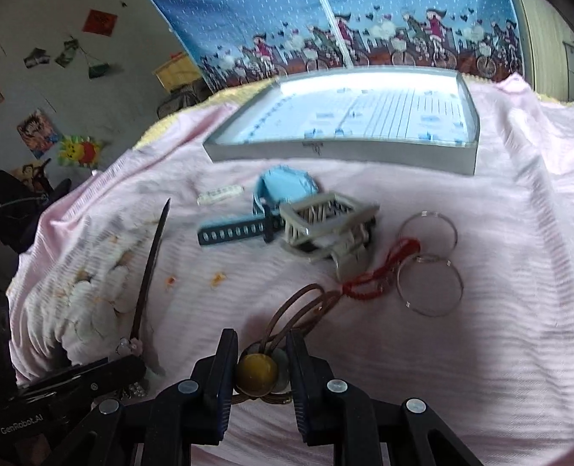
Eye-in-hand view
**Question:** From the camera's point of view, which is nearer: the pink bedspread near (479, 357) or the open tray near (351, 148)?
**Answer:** pink bedspread

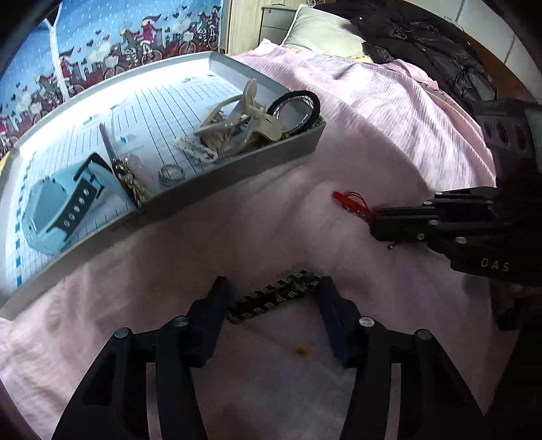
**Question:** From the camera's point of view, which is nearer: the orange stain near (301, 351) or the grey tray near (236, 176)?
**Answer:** orange stain

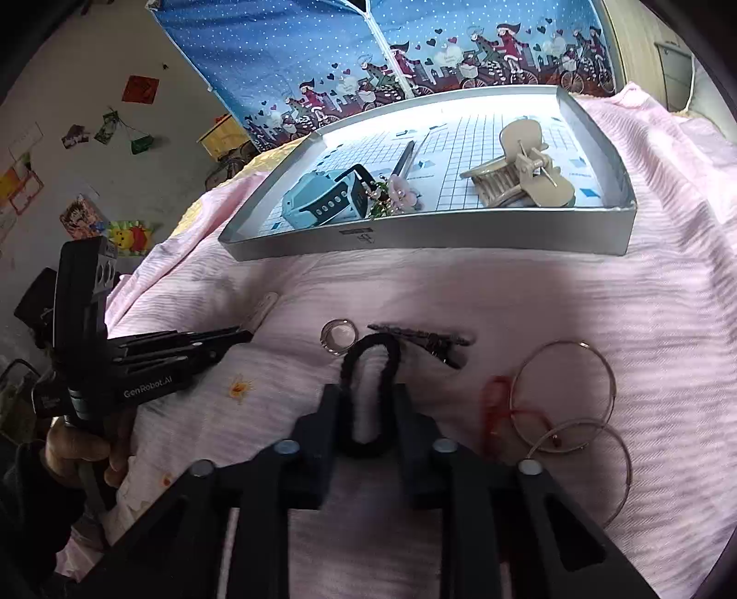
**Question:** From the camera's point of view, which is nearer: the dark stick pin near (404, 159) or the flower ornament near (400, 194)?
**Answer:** flower ornament

